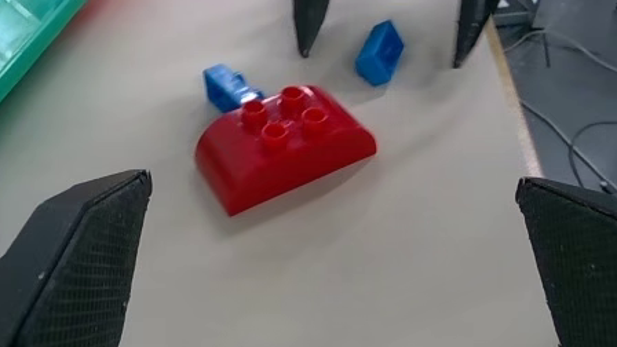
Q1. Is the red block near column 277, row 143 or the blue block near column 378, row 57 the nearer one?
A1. the red block

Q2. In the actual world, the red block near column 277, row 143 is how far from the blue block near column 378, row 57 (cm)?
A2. Roughly 8.4 cm.

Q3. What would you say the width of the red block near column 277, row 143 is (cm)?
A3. I'd put it at 3.8 cm.

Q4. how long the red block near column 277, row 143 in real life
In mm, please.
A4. 60 mm.

